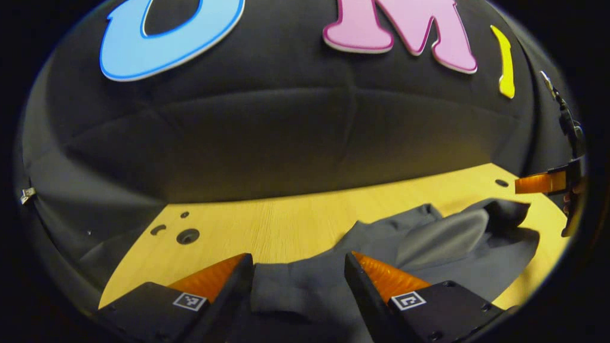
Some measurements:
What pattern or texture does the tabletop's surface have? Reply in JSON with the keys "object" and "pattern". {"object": "tabletop", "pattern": "wood grain"}
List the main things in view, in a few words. Grey cloth, light wooden table, black curtain, colourful letters, gripper fingers
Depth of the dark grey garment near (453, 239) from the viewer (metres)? 0.235
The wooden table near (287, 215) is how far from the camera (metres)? 0.371
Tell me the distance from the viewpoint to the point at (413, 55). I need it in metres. 0.230
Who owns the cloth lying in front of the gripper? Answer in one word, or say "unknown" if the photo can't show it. Unknown
